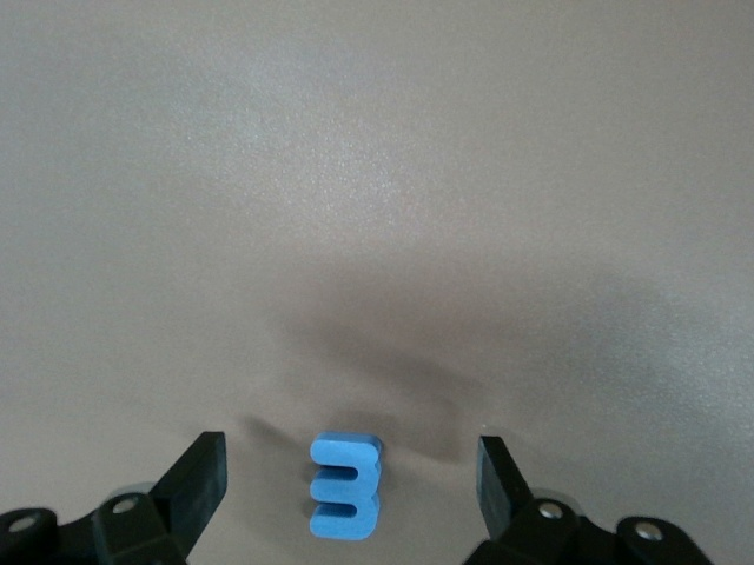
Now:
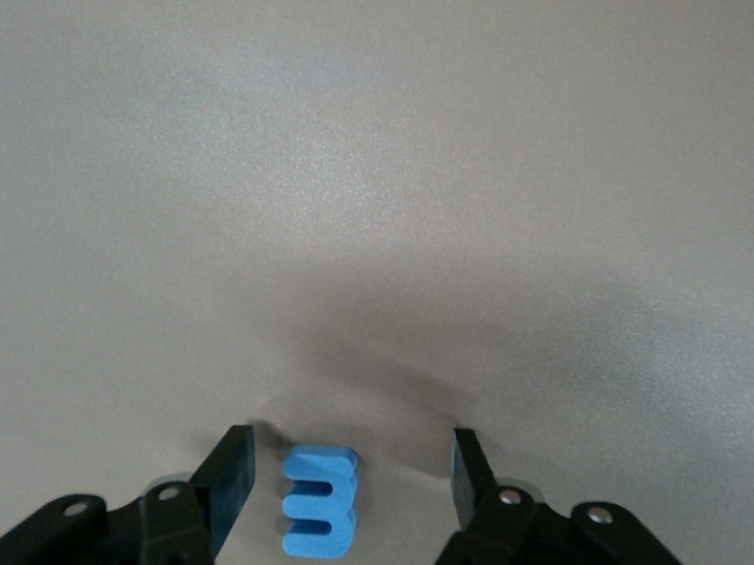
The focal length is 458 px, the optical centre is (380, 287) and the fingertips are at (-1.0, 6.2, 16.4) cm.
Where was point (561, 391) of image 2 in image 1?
[579, 382]
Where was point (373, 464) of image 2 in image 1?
[396, 450]
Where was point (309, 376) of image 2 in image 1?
[333, 366]
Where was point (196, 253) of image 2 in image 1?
[227, 247]
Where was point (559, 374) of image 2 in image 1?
[577, 366]
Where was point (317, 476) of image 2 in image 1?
[343, 461]
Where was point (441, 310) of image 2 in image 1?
[462, 303]
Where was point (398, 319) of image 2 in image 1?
[421, 312]
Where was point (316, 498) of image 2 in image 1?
[342, 482]
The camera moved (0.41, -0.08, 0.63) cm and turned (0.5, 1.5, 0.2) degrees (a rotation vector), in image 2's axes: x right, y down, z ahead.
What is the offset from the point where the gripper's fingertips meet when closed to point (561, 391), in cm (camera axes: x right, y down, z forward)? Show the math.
Match in image 1: (579, 382)
Lens distortion: small
Corrected for the turn = (579, 382) rotated by (-0.5, -1.5, -0.2) degrees = (566, 384)
Shift in y = 384 - 391 = -7 px, too small to triangulate
Depth by eye ~ 15.1 cm
Right of the camera = (x - centre x) * depth / focal length = (561 - 380) * 15.1 / 458 = 6.0 cm
Down from the camera = (y - centre y) * depth / focal length = (391 - 287) * 15.1 / 458 = 3.4 cm
Offset = (right, down, depth) - fingertips = (6.0, 3.4, 15.1) - (-1.0, 6.2, 16.4) = (7.0, -2.8, -1.3) cm
If I closed now, would that point be between the fingertips? no
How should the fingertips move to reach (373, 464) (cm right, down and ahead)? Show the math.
Match in image 1: (396, 450)
Lens distortion: small
Corrected for the turn = (396, 450) rotated by (-0.5, -1.5, -0.2) degrees = (385, 454)
Shift in x = 385 - 373 = 12 px
Pixels from centre = 385 - 380 = 5 px
Depth = (focal length * move right - pixels from centre * move ahead) / shift = (458 * 0.41 - 5 * 0.63) / 12 = (187.78 - 3.15) / 12 = 184.63 / 12 = 15.4 cm
Right of the camera = (x - centre x) * depth / focal length = (373 - 380) * 15.4 / 458 = -0.2 cm
Down from the camera = (y - centre y) * depth / focal length = (464 - 287) * 15.4 / 458 = 6.0 cm
Offset = (right, down, depth) - fingertips = (-0.2, 6.0, 15.4) - (-1.0, 6.2, 16.4) = (0.8, -0.2, -1.0) cm
If I closed now, would that point be between the fingertips? yes
